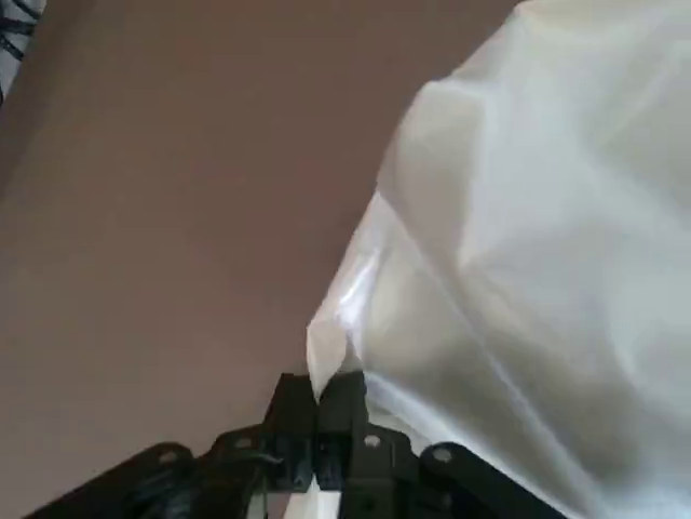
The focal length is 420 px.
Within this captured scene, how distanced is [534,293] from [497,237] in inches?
0.88

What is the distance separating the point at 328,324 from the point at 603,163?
104 millimetres

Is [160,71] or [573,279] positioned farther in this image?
[160,71]

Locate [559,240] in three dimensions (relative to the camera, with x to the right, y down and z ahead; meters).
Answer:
(0.067, -0.007, 0.132)

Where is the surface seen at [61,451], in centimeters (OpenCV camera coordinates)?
(-20.0, 13.0, 28.7)

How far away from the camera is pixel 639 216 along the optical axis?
12.3 cm

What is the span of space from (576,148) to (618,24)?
3.4 centimetres

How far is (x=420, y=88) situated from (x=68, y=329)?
0.825ft

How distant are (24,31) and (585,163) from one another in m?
0.282

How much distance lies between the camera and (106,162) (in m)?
0.216

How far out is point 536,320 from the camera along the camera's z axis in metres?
0.138

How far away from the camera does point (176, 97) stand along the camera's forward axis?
0.618 ft

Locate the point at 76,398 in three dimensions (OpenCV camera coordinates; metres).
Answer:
(-0.177, 0.087, 0.268)

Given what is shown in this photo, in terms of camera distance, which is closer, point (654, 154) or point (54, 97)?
point (654, 154)

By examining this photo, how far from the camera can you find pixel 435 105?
0.137m

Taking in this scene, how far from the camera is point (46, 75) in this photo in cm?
22.4

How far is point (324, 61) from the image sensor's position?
0.507 ft

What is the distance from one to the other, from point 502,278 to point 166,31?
176 millimetres

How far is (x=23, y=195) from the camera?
0.253 meters

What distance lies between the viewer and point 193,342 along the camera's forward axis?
0.211m

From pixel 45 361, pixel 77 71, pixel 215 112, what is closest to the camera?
pixel 215 112

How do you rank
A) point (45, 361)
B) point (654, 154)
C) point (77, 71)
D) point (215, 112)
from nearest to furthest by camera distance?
1. point (654, 154)
2. point (215, 112)
3. point (77, 71)
4. point (45, 361)
